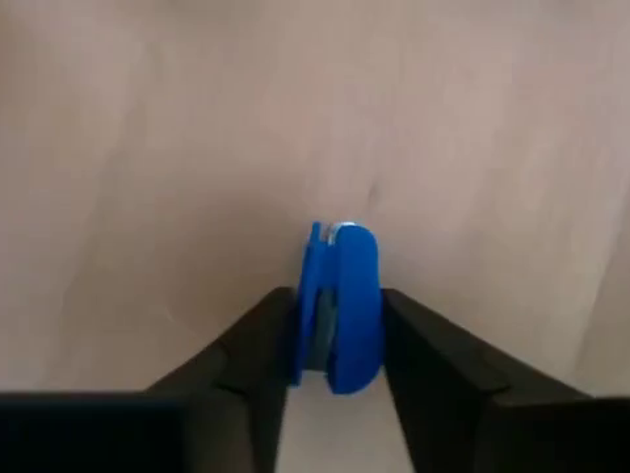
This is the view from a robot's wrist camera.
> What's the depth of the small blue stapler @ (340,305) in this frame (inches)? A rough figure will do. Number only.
4
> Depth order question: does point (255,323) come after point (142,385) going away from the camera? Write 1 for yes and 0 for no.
0
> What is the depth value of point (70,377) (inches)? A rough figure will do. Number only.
4
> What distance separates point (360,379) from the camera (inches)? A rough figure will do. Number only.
4
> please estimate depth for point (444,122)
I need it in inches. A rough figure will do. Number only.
5
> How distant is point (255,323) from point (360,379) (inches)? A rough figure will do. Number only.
1
